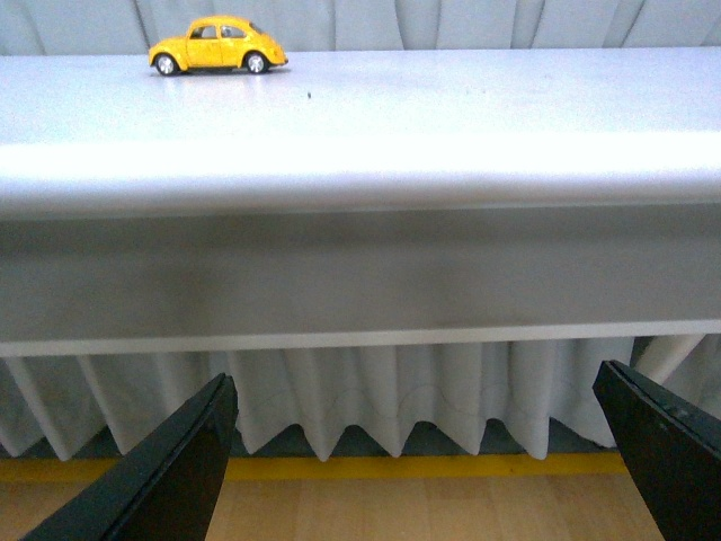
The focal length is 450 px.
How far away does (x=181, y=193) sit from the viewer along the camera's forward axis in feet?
0.648

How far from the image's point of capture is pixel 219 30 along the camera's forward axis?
0.400 metres

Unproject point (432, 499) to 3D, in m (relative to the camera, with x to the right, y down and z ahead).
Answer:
(0.130, 0.409, 0.815)

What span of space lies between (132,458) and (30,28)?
0.602 meters

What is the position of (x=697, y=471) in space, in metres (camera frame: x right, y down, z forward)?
(0.055, 0.032, 0.073)

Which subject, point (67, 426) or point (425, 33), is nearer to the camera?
point (425, 33)

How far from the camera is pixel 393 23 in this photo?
19.71 inches

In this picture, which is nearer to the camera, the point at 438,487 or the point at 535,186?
the point at 535,186

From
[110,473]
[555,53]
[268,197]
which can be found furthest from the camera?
[555,53]

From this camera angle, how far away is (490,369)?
0.798 metres

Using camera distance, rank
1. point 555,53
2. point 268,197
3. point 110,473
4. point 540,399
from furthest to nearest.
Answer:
point 540,399
point 555,53
point 268,197
point 110,473

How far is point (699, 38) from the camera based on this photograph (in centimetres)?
53.1

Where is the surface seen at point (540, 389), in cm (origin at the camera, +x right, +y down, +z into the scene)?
(30.7, 19.4, 76.5)

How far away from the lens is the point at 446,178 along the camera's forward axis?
0.199m

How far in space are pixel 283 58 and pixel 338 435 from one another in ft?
2.159

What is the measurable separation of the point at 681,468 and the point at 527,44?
55.7 cm

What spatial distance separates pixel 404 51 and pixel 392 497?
2.402ft

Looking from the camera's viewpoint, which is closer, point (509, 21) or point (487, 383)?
point (509, 21)

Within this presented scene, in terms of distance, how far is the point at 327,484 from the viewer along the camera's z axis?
834 mm

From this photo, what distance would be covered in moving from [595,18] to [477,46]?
0.468 ft

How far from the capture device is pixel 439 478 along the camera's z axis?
83.6 cm

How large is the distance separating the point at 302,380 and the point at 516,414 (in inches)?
15.52

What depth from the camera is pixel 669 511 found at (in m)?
0.081
